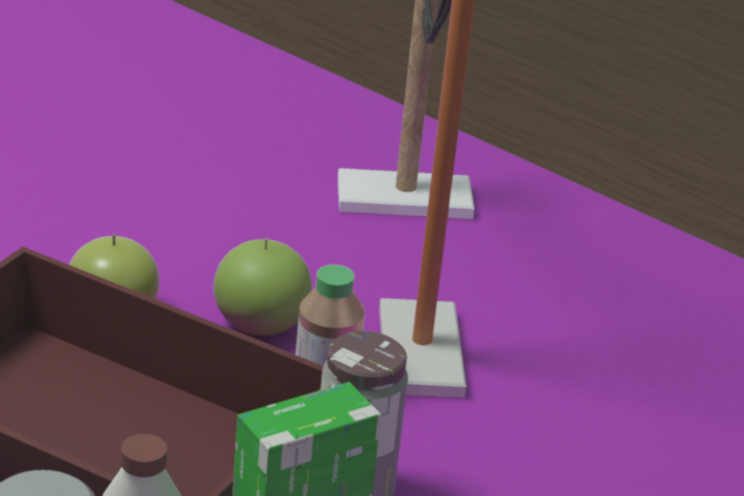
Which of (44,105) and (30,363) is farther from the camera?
(44,105)

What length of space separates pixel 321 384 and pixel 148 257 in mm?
224

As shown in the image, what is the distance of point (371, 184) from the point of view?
191.8cm

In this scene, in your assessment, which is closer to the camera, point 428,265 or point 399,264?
point 428,265

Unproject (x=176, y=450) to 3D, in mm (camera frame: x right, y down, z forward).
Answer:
(-153, 158, 1561)

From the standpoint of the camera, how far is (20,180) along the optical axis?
6.216 ft

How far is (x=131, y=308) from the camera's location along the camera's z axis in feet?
5.304

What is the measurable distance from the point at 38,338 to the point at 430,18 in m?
0.445

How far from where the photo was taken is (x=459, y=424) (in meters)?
1.628

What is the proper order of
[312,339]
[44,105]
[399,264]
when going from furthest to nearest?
[44,105] > [399,264] > [312,339]

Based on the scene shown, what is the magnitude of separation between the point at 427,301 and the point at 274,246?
0.138m

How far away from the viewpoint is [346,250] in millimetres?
1840

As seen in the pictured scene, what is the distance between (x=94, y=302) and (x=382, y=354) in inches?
11.36

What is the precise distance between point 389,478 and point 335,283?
17.2 cm

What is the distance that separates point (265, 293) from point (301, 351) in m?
0.069

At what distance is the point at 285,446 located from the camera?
4.196ft

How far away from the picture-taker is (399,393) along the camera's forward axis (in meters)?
1.469

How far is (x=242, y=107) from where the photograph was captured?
2.059 metres

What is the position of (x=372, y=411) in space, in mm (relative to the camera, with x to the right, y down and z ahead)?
(0, 108, 1314)

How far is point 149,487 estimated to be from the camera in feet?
4.313

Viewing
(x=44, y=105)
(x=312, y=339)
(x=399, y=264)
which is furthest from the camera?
(x=44, y=105)

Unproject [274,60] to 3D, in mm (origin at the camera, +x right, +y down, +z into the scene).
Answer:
(-105, -203, 2157)
